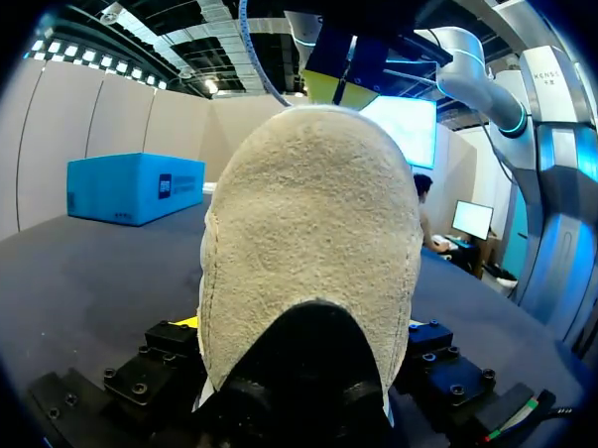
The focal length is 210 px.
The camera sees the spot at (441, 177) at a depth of 199.5 centimetres.
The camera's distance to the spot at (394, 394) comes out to 8.3 centimetres.
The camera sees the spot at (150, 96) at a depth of 156.9 centimetres.
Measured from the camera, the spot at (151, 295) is 14.6 centimetres away.
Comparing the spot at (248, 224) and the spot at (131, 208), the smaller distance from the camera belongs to the spot at (248, 224).
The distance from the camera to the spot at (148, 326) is 11.0 centimetres.
